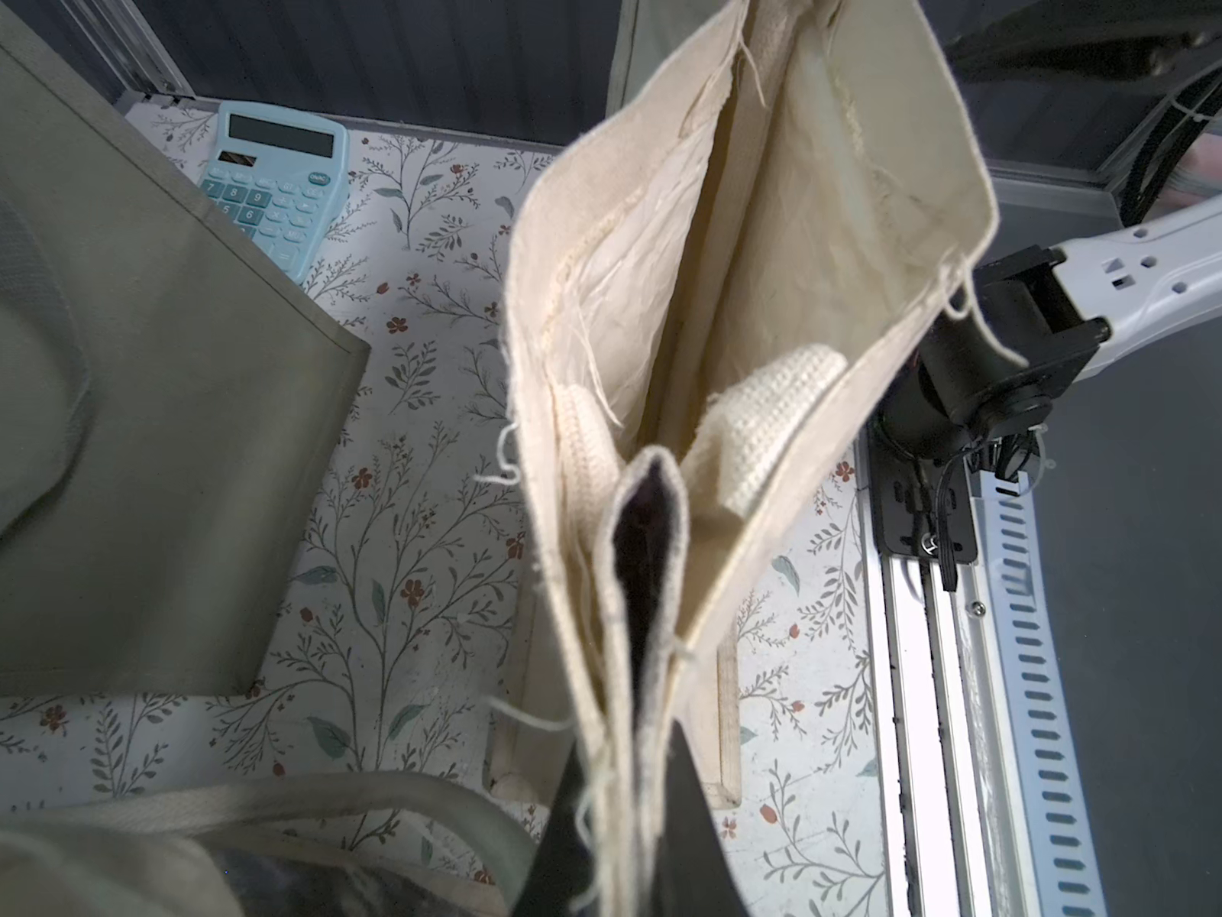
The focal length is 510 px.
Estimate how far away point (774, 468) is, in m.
0.083
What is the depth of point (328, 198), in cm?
45.1
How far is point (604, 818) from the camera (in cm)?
6.2
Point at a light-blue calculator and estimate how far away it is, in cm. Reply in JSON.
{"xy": [277, 166], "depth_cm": 45.3}
